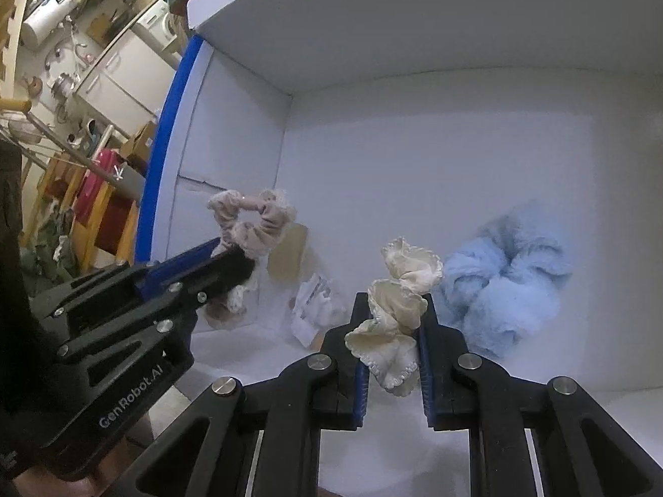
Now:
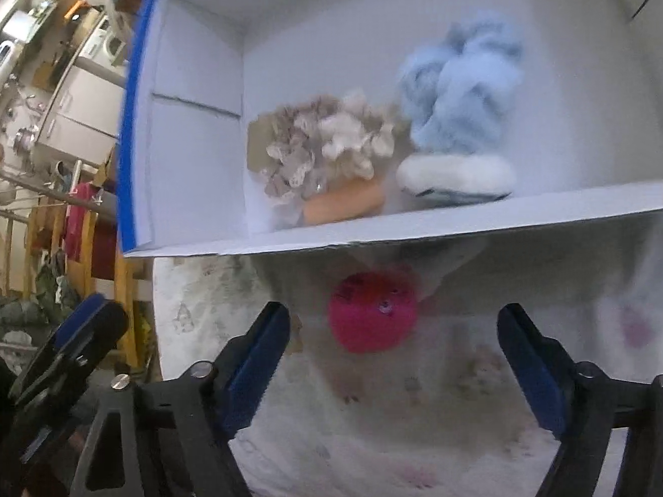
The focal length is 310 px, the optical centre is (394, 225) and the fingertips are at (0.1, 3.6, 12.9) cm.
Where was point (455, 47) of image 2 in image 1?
[504, 253]
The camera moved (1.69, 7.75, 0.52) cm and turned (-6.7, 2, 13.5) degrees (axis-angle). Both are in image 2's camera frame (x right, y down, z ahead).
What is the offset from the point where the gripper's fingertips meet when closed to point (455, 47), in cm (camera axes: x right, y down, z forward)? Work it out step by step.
Match in image 1: (504, 253)
Lens distortion: too large to triangulate
Estimated depth: about 13.9 cm
Right of the camera: about 3.2 cm
Down from the camera: about -9.2 cm
Offset = (right, down, depth) - fingertips = (3.2, -9.2, 13.9) - (0.1, 3.6, 12.9) = (3.1, -12.8, 1.0) cm
Between the fingers? no
